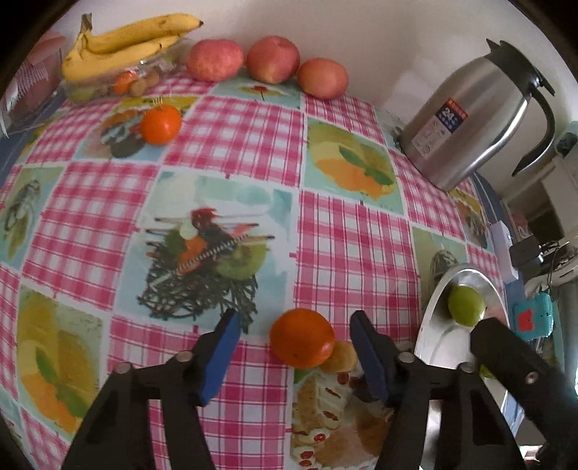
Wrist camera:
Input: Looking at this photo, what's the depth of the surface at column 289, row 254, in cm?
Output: 15.6 centimeters.
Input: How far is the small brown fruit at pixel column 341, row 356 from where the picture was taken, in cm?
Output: 12.0 centimeters.
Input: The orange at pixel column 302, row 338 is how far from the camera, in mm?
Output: 108 millimeters.
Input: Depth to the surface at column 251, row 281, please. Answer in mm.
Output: 141 millimeters.
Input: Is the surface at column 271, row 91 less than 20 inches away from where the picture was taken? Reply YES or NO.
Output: YES.
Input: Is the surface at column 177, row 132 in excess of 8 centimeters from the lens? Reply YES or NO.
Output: YES.
